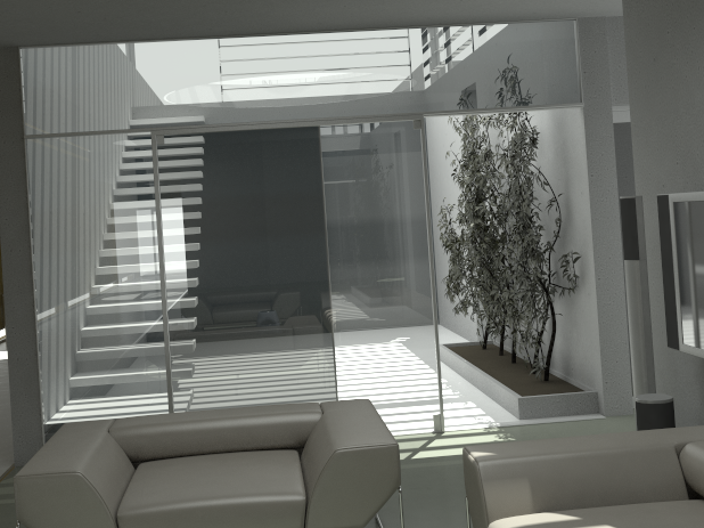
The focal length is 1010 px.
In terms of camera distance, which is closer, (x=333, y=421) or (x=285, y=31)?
(x=333, y=421)

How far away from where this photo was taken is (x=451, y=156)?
448 inches

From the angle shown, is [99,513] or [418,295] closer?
[99,513]

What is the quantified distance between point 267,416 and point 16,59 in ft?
10.5

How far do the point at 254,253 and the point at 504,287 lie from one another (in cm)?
283

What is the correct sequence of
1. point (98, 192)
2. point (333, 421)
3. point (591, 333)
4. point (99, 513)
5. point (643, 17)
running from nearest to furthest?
point (99, 513) → point (333, 421) → point (643, 17) → point (98, 192) → point (591, 333)

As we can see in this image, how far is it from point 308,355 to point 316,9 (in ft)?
7.32

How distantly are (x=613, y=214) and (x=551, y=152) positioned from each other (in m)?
0.93

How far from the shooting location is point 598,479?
360 cm

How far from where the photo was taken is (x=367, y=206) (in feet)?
21.8

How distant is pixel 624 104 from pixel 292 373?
290 cm

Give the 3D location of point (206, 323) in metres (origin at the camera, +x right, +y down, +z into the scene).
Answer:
(-0.94, 0.38, 6.59)

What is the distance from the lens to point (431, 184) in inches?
505

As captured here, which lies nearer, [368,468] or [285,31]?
[368,468]

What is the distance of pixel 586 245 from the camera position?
7.00 metres

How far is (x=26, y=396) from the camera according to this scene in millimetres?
6538

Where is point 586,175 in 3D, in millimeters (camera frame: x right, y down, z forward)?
(1591, -606, 6870)

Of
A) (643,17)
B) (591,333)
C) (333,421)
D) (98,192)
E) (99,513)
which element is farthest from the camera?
(591,333)

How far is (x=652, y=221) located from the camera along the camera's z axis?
580 cm

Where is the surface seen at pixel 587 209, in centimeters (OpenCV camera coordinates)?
(160, -37, 691)

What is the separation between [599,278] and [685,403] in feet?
4.79

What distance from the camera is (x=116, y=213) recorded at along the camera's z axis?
21.5 ft

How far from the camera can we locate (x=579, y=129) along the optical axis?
22.7ft
